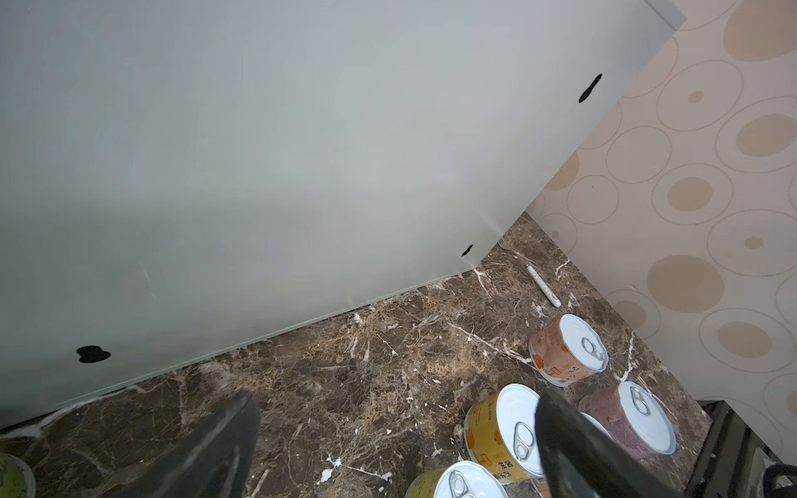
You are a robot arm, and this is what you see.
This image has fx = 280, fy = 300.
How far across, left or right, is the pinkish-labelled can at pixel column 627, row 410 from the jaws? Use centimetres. 27.9 centimetres right
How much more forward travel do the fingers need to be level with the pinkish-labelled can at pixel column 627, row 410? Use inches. 5.9 inches
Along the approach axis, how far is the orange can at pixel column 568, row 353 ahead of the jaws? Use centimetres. 20.1 centimetres
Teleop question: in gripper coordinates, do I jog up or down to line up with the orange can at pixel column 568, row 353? down
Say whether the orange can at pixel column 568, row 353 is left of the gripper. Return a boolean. false
